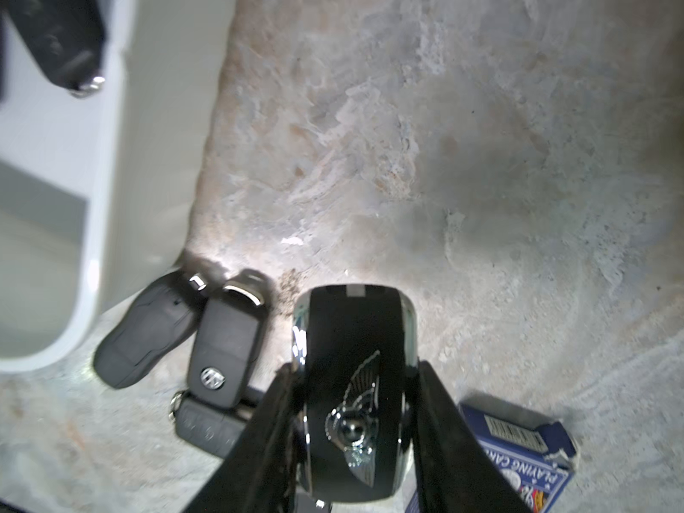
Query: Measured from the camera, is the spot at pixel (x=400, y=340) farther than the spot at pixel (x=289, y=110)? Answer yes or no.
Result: no
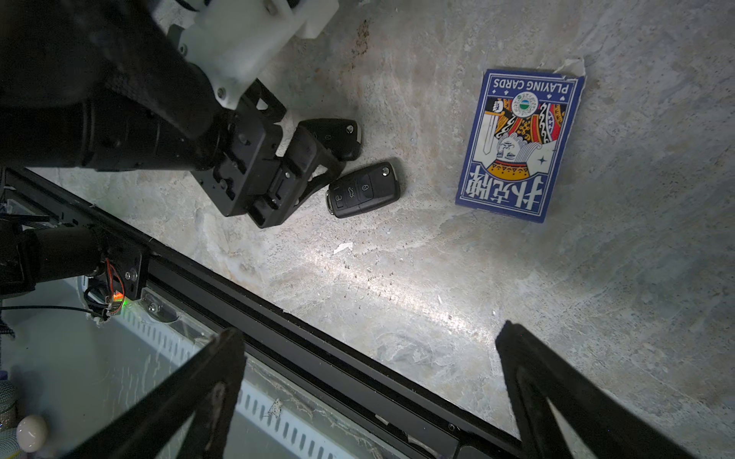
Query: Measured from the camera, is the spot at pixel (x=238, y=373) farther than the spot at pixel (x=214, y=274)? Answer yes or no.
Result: no
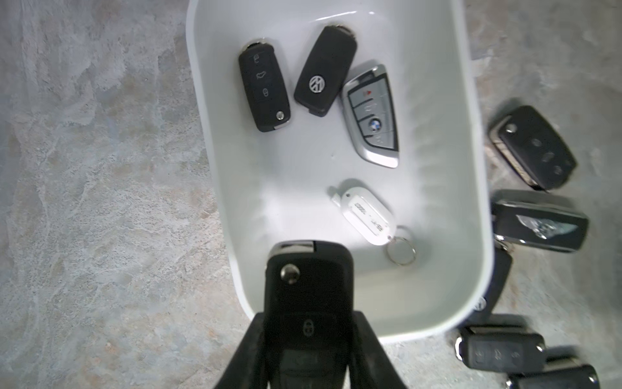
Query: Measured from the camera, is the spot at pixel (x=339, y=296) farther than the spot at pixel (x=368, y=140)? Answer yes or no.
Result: no
